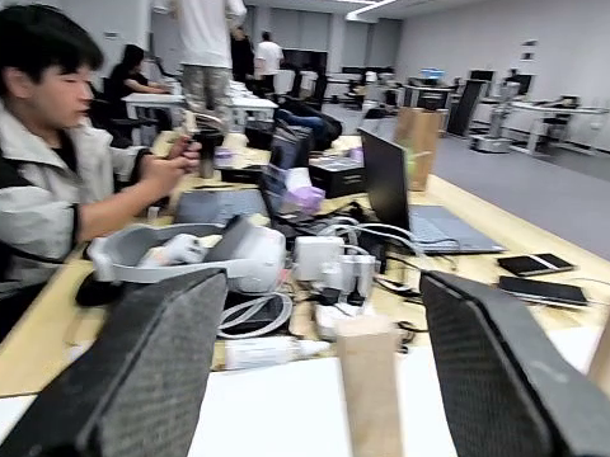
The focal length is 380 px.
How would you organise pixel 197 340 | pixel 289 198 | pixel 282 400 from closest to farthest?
pixel 197 340
pixel 282 400
pixel 289 198

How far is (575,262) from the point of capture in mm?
876

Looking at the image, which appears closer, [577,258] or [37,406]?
[37,406]

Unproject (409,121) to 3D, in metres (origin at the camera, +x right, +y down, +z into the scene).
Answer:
(0.379, -0.383, 1.418)

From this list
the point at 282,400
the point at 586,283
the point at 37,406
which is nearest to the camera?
the point at 37,406

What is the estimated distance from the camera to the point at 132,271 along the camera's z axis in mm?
588

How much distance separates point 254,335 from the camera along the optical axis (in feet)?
1.81

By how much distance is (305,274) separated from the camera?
0.67 metres

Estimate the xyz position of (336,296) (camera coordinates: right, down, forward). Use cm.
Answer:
(5.2, 11.3, 62.7)

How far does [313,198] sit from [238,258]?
53.2 centimetres

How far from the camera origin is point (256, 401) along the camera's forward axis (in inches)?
17.91

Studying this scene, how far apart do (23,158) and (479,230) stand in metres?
1.12

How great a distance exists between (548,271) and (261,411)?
2.320ft

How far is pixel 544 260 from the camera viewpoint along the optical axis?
85.8cm

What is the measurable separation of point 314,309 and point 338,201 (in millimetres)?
670

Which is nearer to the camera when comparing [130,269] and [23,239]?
[130,269]

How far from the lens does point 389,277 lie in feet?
2.54

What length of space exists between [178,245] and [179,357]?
0.67 metres

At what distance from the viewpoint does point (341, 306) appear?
62.0cm

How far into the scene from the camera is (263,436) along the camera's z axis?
0.41 meters

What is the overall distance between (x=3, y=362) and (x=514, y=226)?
3.879 ft

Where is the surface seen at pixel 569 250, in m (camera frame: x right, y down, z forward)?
(0.673, 0.057, 0.946)

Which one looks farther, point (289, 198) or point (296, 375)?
point (289, 198)
